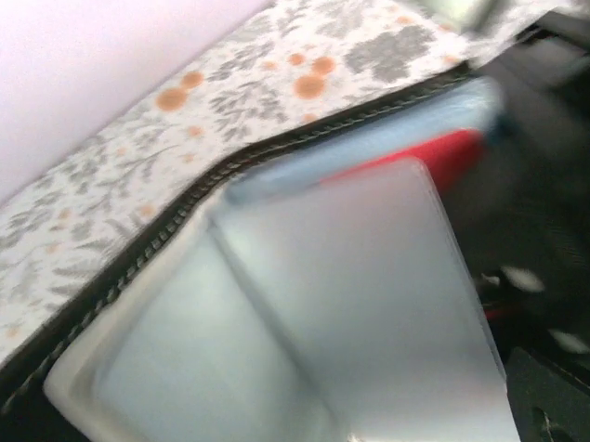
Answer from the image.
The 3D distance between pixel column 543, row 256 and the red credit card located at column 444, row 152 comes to 2.9 centimetres.
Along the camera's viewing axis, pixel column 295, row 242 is 11.0 centimetres out.
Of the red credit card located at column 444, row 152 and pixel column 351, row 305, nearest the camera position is the red credit card located at column 444, row 152.
